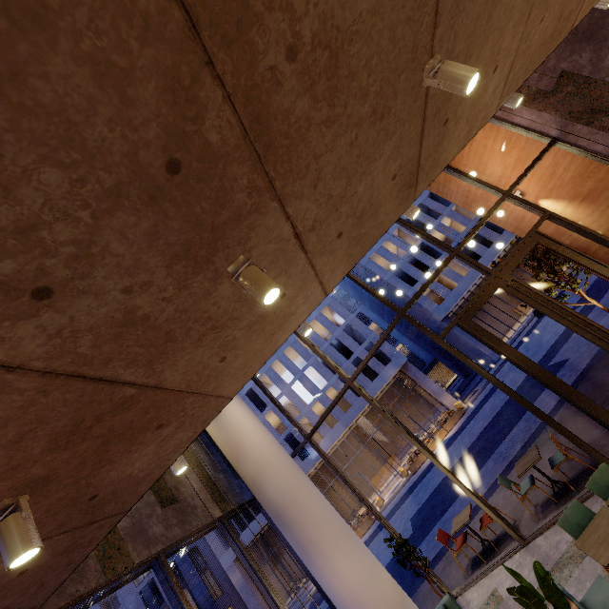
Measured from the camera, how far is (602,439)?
6.35 m

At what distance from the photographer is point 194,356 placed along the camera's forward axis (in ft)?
7.48

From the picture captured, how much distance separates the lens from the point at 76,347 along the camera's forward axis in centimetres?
152

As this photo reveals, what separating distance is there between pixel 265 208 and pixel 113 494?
2.79 metres

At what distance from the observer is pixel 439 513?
12.6m

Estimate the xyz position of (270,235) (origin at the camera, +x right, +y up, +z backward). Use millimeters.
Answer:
(-228, 466, -2057)

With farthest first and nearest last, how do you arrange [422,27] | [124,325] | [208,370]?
[208,370] → [422,27] → [124,325]

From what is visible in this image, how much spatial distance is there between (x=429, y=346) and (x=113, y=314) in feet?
142

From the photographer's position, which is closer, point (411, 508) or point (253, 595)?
point (411, 508)

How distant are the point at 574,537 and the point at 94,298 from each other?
6.19 metres

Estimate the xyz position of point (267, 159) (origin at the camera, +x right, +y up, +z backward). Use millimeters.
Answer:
(-199, 787, -1650)

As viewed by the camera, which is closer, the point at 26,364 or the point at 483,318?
the point at 26,364

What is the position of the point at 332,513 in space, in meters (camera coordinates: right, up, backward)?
(0.63, -4.67, -6.81)

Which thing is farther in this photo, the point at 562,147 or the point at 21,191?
the point at 562,147

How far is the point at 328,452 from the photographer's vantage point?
30.3m

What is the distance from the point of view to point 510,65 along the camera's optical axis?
3127mm

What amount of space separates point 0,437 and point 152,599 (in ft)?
164

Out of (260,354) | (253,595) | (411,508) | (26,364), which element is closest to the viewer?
(26,364)

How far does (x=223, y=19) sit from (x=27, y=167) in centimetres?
86

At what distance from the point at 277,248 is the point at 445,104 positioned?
2.02m

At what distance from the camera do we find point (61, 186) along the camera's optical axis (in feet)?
3.53

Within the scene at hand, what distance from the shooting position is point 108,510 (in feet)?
9.17

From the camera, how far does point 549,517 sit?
232 inches
